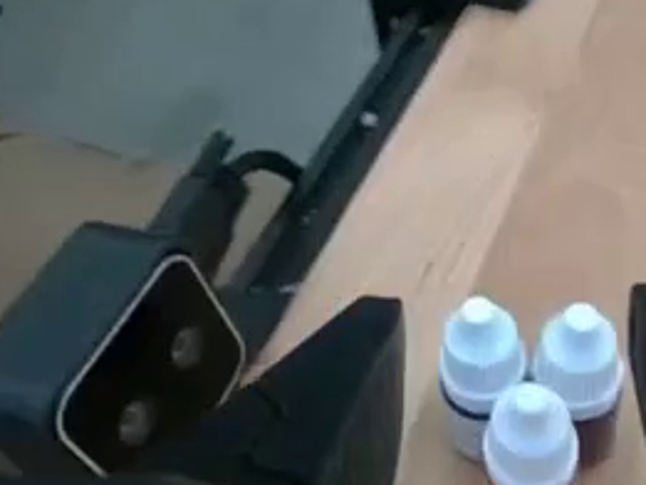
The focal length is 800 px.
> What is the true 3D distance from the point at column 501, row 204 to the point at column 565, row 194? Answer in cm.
~1.9 cm
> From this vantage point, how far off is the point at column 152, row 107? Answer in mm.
~1626 mm
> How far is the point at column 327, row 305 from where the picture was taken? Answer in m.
~0.214 m
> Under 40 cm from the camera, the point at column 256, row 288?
yes
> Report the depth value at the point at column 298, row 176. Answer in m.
~0.246 m
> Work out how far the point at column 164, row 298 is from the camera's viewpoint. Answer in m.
~0.168 m
